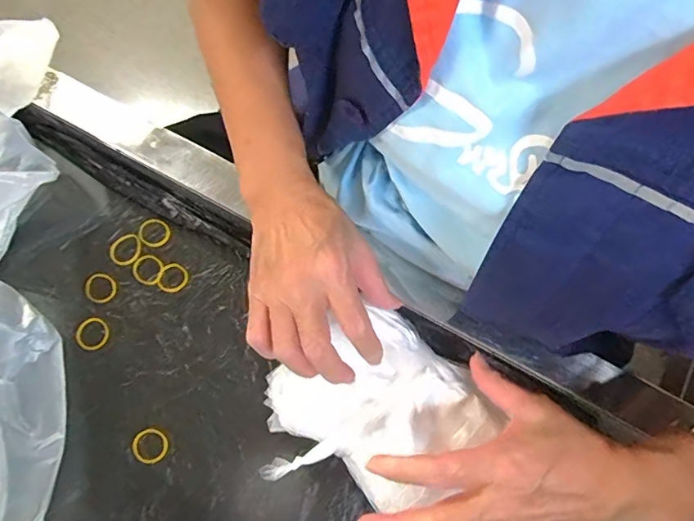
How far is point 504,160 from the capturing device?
0.223 metres

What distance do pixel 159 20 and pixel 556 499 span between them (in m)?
1.398

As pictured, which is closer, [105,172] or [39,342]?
[39,342]

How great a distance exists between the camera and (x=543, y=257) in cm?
23.1

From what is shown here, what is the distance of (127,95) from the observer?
1229mm

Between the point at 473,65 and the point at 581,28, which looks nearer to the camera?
the point at 581,28

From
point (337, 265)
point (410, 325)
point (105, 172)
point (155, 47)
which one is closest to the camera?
point (337, 265)

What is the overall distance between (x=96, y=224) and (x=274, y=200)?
208 mm

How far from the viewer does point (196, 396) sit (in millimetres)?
387

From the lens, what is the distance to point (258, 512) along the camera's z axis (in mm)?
362

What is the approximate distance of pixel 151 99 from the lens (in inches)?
48.63

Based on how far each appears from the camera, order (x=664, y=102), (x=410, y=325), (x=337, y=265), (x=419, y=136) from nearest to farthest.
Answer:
1. (x=664, y=102)
2. (x=419, y=136)
3. (x=337, y=265)
4. (x=410, y=325)

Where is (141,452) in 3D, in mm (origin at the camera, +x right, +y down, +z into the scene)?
(-158, 148, 367)

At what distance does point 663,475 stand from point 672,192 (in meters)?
0.172

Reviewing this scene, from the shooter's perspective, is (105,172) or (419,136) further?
(105,172)

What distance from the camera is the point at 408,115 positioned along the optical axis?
235mm

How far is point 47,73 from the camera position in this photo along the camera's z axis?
40.7cm

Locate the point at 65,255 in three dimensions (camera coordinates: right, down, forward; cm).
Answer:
(-24.7, -0.5, 41.7)

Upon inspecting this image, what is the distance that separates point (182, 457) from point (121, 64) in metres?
1.191

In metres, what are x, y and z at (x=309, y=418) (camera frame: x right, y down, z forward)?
(-0.027, 0.114, 0.344)

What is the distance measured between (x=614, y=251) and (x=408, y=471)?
16.4 centimetres

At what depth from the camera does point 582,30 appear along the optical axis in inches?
6.62

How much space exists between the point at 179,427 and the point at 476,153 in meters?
0.307
